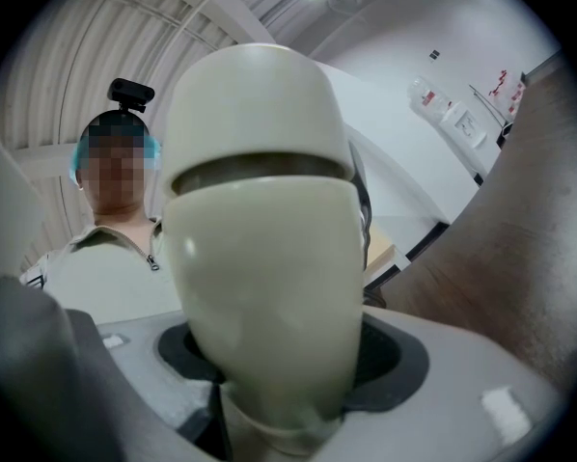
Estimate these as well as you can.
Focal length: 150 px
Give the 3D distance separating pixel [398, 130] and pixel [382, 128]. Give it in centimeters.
14.7 centimeters
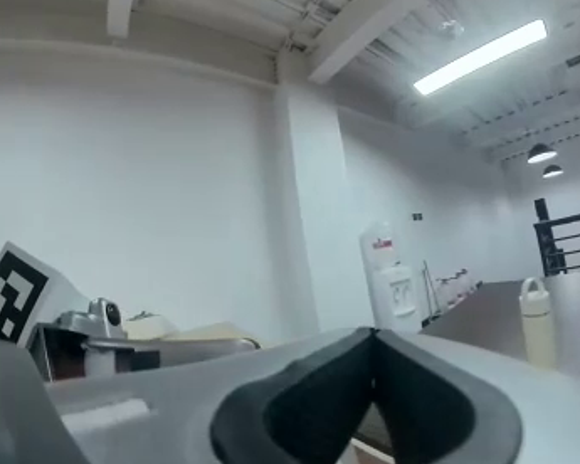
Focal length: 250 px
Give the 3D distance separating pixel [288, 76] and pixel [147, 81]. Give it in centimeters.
108.2 centimeters
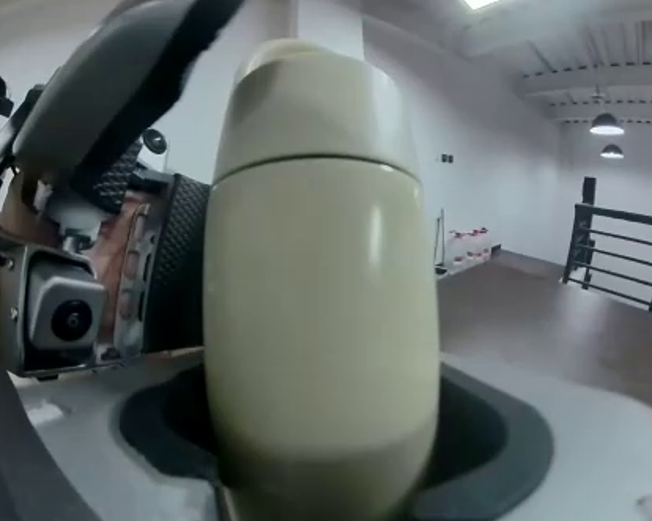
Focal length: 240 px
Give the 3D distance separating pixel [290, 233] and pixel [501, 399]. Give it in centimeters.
9.1 centimeters
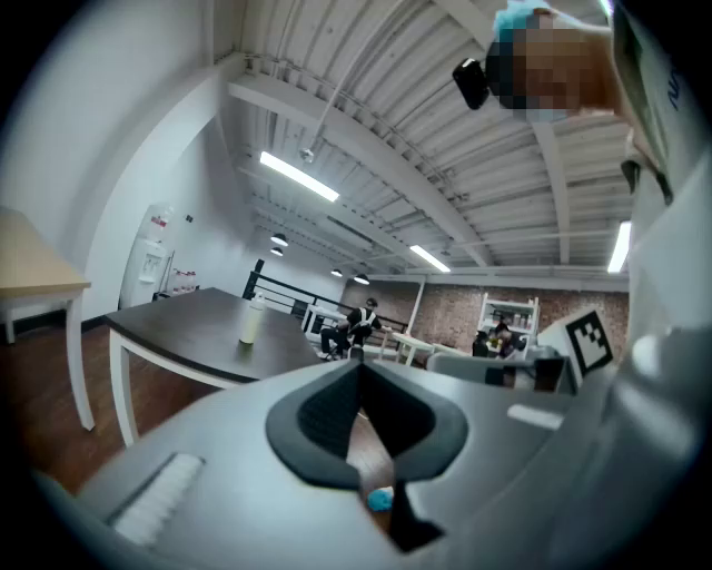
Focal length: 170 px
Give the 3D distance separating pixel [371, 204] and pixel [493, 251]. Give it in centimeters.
261.8 centimeters
